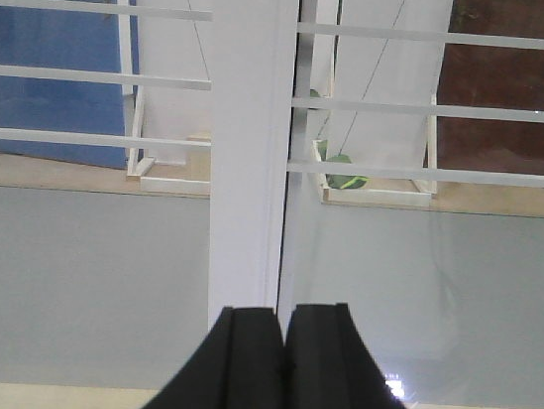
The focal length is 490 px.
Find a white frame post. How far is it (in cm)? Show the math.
Location: (244, 167)
Edge pixels: (212, 160), (287, 162)
Span in the image = sqrt((287 - 212)^2 + (162 - 160)^2) = 75 px
Real span ≈ 7.3 cm
Depth = focal length * real span / span in the image = 490 * 7.3 / 75 = 47.7 cm
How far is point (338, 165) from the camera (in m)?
0.50
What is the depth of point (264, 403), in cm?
8.2
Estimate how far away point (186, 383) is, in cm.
8.5
